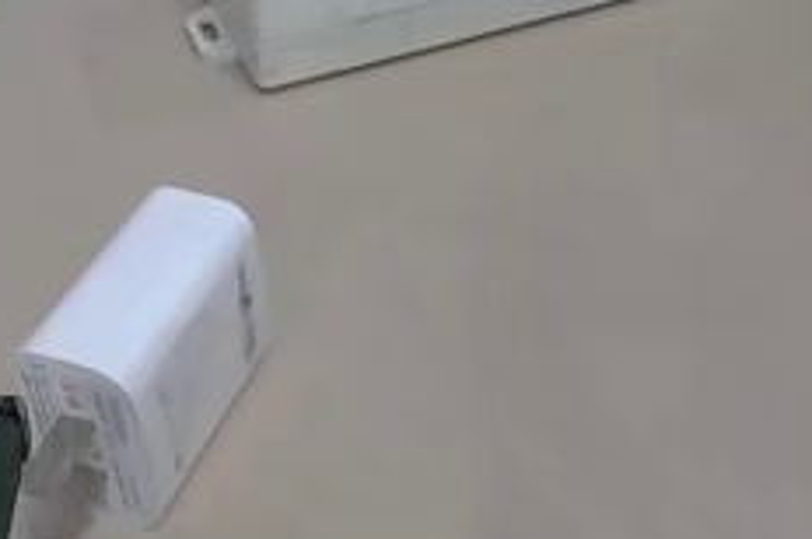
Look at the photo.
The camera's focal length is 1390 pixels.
The range from the camera to the white charger near (152,344) is 0.223 meters.
Physically, the white charger near (152,344) is about 0.058 meters in length.
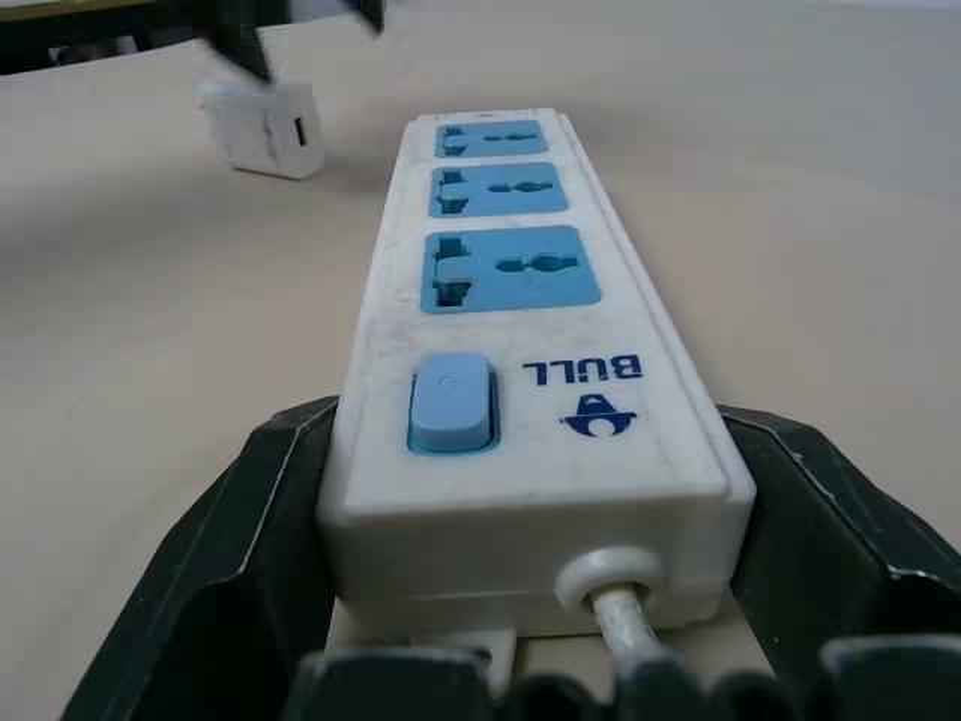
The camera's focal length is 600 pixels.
The range from the camera to the white charger near (265,126) is 0.251 meters.
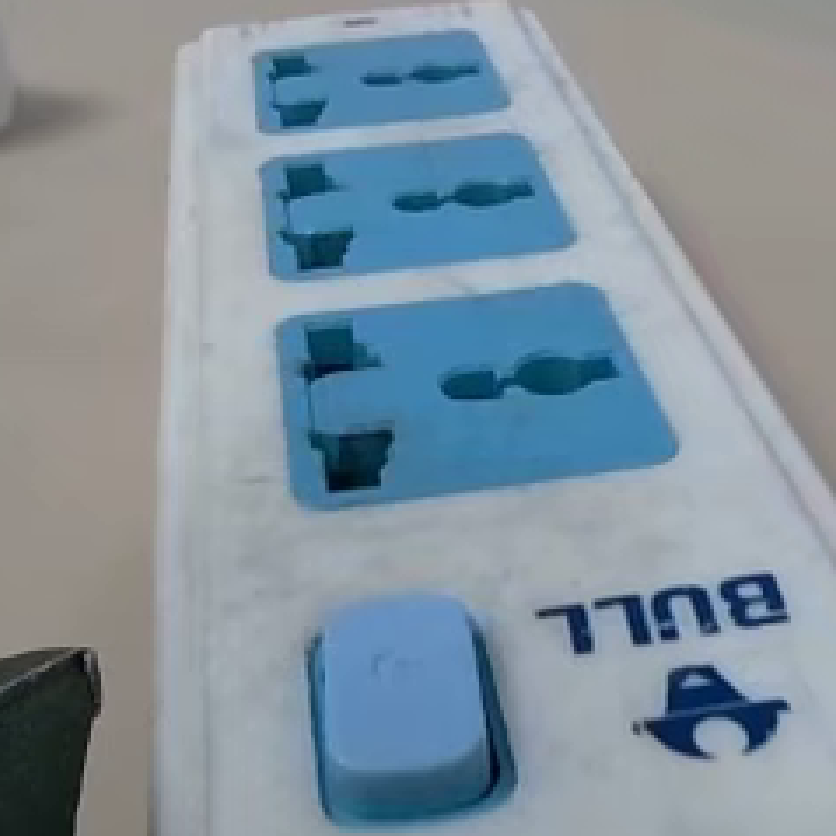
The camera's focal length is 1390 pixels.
The range from the camera to the power strip near (582,802) is 0.086 meters.
